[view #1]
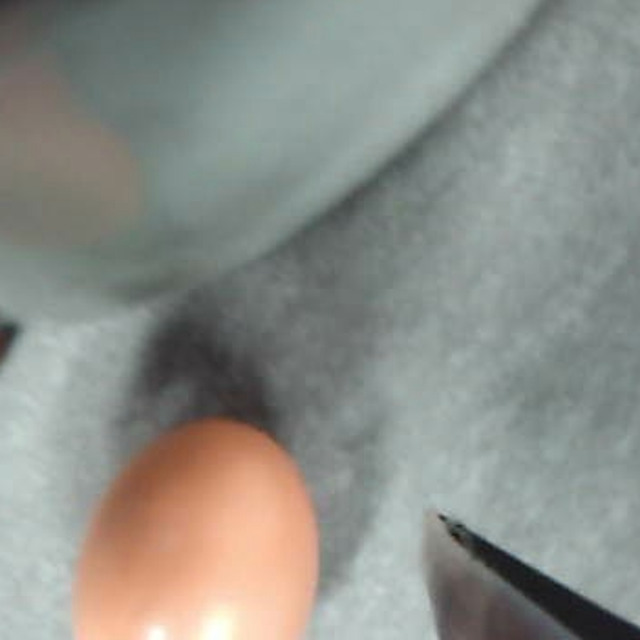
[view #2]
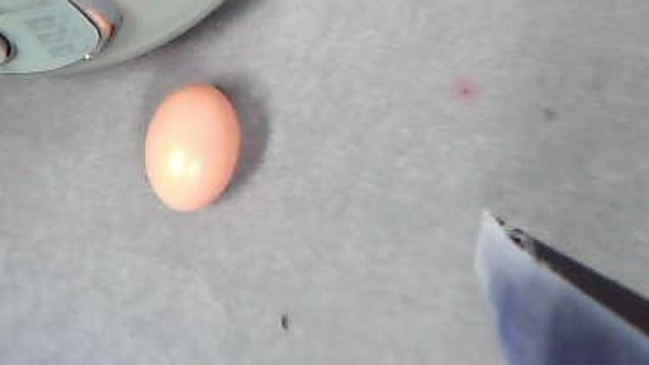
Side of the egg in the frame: left.
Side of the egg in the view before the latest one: left.
